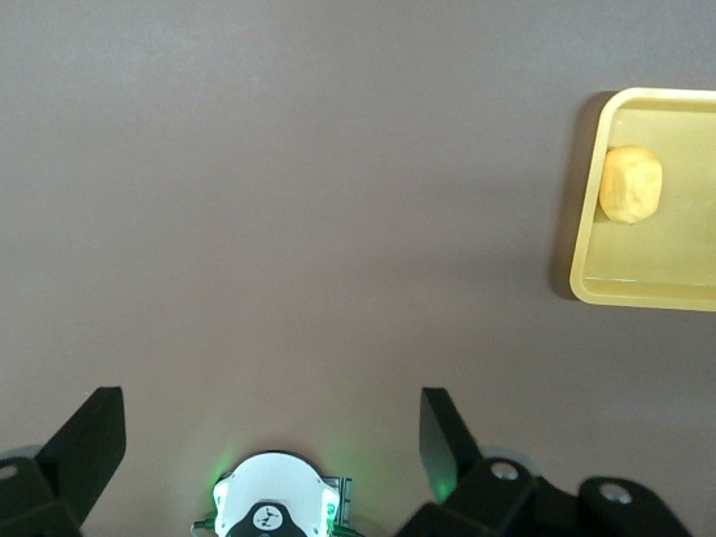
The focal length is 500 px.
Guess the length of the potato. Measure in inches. It's 3.5 inches long.
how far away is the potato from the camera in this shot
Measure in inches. The camera is 22.4 inches from the potato.
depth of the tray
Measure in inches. Estimated at 25.0 inches.
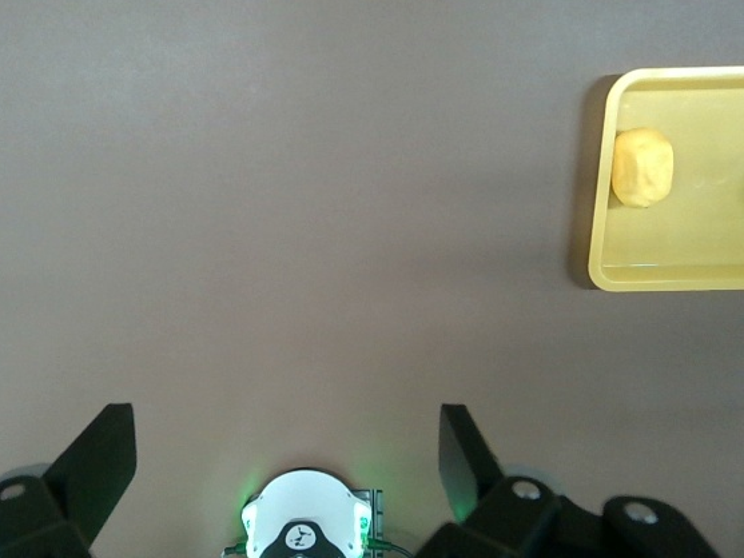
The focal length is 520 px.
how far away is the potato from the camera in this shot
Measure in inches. The camera is 22.7 inches from the potato.
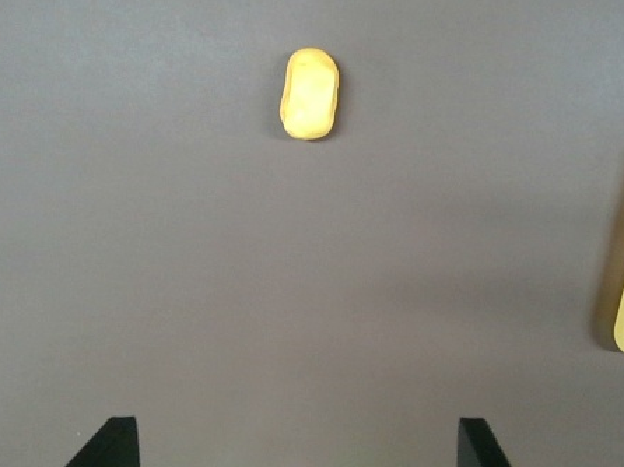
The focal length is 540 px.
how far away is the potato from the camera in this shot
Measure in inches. The camera is 21.6 inches from the potato.
